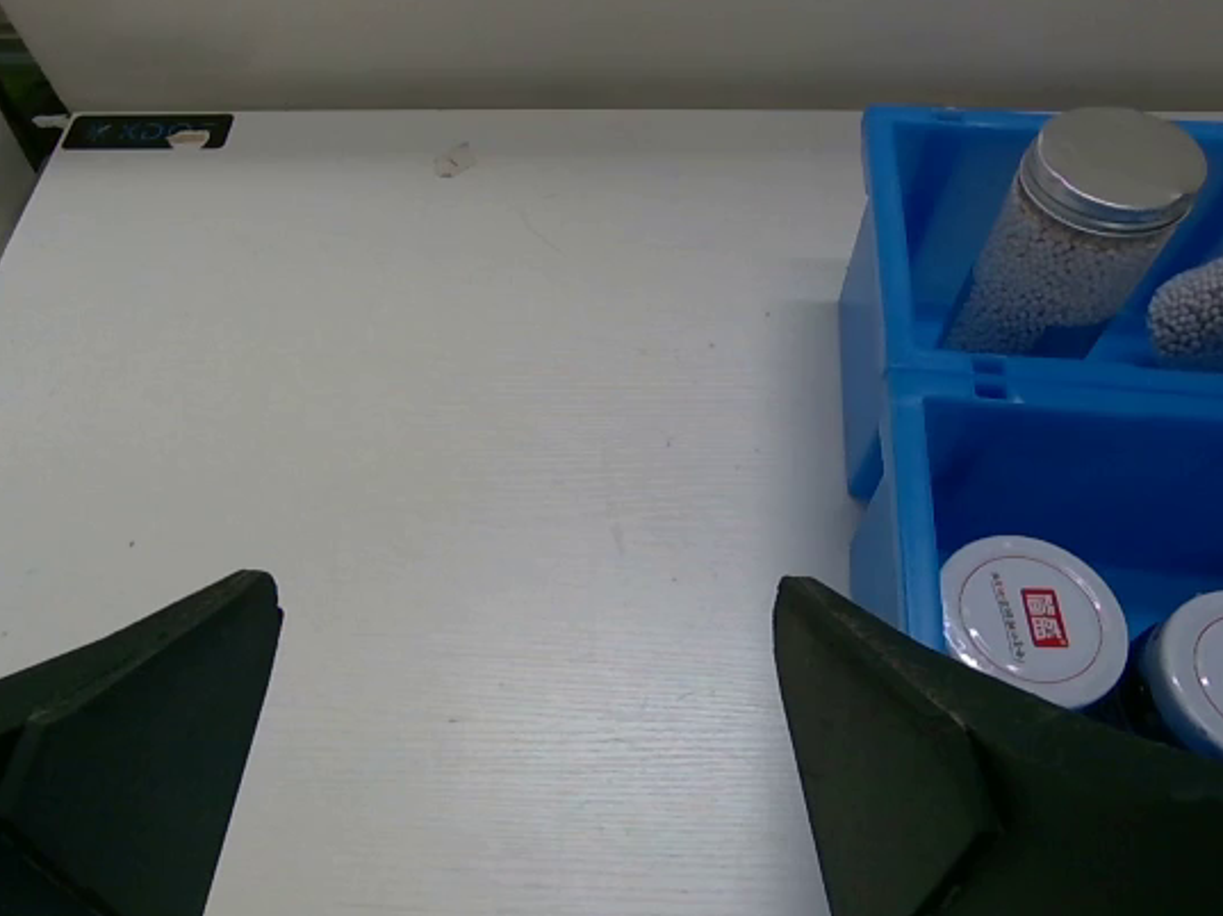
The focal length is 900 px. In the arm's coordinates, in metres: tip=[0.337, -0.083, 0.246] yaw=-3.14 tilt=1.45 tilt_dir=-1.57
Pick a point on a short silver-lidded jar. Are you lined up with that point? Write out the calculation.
Short silver-lidded jar: pixel (1107, 178)
Going straight down, the gripper lands at: (544, 863)
Gap right in the picture ≈ 0.200 m
Gap up in the picture ≈ 0.199 m
Picture right, in the arm's axes = (cos(yaw), sin(yaw)) = (cos(-3.14), sin(-3.14)) = (-1.000, -0.002)
Picture up, in the arm's axes = (-sin(yaw), cos(yaw)) = (0.002, -1.000)
Move = gap right × picture right + gap up × picture up = 0.200 × (-1.000, -0.002) + 0.199 × (0.002, -1.000) = (-0.200, -0.199) m
New position = tip + move = (0.337, -0.083) + (-0.200, -0.199) = (0.137, -0.282) m
Distance to move = √((-0.200)² + (-0.199)²) = 0.282 m
Lined up (within 0.02 m)? 0.282 ≥ 0.02, so no
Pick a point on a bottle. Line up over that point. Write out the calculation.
Bottle: pixel (1032, 620)
Going straight down, the gripper lands at: (544, 863)
Gap right in the picture ≈ 0.159 m
Gap up in the picture ≈ 0.055 m
Picture right, in the arm's axes = (cos(yaw), sin(yaw)) = (cos(-3.14), sin(-3.14)) = (-1.000, -0.002)
Picture up, in the arm's axes = (-sin(yaw), cos(yaw)) = (0.002, -1.000)
Move = gap right × picture right + gap up × picture up = 0.159 × (-1.000, -0.002) + 0.055 × (0.002, -1.000) = (-0.159, -0.055) m
New position = tip + move = (0.337, -0.083) + (-0.159, -0.055) = (0.178, -0.138) m
Distance to move = √((-0.159)² + (-0.055)²) = 0.168 m
Lined up to begin with (within 0.02 m)? 0.168 ≥ 0.02, so no
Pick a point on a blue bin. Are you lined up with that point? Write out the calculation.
Blue bin: pixel (937, 165)
Going straight down, the gripper lands at: (544, 863)
Gap right in the picture ≈ 0.180 m
Gap up in the picture ≈ 0.285 m
Picture right, in the arm's axes = (cos(yaw), sin(yaw)) = (cos(-3.14), sin(-3.14)) = (-1.000, -0.002)
Picture up, in the arm's axes = (-sin(yaw), cos(yaw)) = (0.002, -1.000)
Move = gap right × picture right + gap up × picture up = 0.180 × (-1.000, -0.002) + 0.285 × (0.002, -1.000) = (-0.179, -0.285) m
New position = tip + move = (0.337, -0.083) + (-0.179, -0.285) = (0.158, -0.368) m
Distance to move = √((-0.179)² + (-0.285)²) = 0.337 m
Lined up (within 0.02 m)? 0.337 ≥ 0.02, so no
